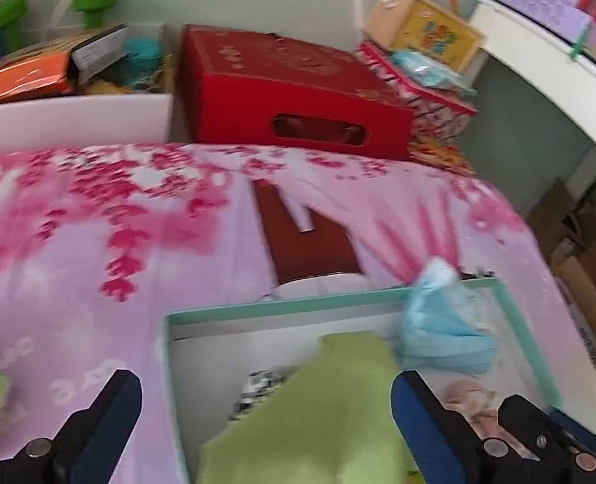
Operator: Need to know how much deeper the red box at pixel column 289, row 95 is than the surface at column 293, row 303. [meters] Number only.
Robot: 0.209
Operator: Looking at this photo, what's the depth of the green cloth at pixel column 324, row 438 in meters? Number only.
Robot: 0.142
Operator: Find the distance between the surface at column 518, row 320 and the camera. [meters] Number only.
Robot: 0.277
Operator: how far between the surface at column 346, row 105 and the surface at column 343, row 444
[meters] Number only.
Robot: 0.426
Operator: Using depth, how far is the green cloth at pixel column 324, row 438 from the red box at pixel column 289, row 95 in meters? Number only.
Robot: 0.391
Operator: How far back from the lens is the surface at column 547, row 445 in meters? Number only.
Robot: 0.115
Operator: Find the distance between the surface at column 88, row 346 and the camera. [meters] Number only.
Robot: 0.175
